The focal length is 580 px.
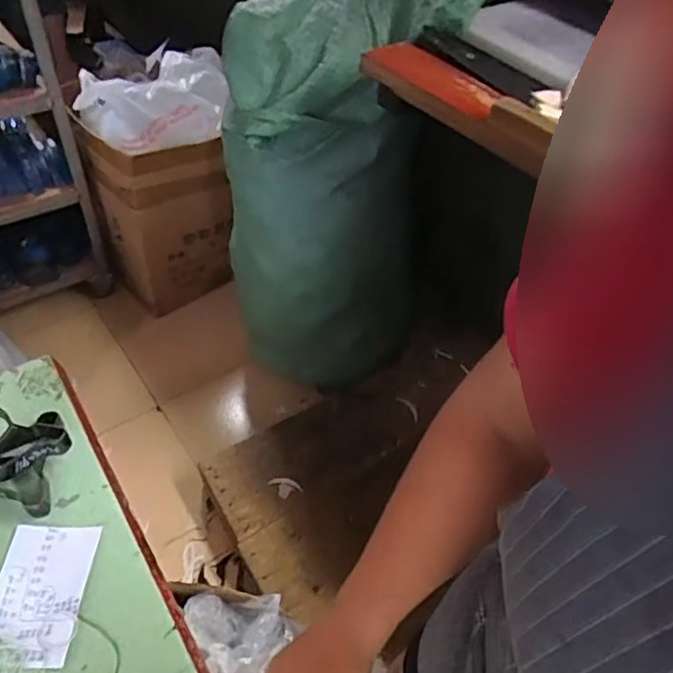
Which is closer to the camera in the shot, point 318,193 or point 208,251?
point 318,193

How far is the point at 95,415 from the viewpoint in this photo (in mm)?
1821

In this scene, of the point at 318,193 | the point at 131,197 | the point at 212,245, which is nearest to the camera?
the point at 318,193

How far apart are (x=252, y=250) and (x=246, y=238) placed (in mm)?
33

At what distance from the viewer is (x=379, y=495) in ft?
5.011

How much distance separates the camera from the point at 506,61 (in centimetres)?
100.9

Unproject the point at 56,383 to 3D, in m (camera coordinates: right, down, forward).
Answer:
(-0.414, 0.070, 0.857)

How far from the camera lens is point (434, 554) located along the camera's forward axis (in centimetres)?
41.7

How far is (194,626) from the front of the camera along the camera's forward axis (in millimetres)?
868

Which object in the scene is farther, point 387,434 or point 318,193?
point 387,434

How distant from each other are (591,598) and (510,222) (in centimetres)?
116.8

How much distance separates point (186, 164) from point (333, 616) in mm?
1371

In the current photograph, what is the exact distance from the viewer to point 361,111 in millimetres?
1190

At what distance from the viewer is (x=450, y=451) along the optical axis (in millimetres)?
401

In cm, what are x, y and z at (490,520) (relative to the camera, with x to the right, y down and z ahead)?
(11.1, 13.3, 41.8)

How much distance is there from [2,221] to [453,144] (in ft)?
4.101

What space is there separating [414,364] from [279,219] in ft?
2.090

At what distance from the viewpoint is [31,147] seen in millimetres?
1579

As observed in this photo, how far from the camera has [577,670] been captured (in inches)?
8.80

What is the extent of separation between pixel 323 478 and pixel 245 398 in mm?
401

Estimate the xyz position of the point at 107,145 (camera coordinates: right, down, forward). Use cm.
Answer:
(-59.9, -49.9, 151.5)

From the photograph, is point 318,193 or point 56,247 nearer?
point 318,193

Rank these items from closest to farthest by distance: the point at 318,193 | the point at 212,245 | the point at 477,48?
the point at 477,48, the point at 318,193, the point at 212,245
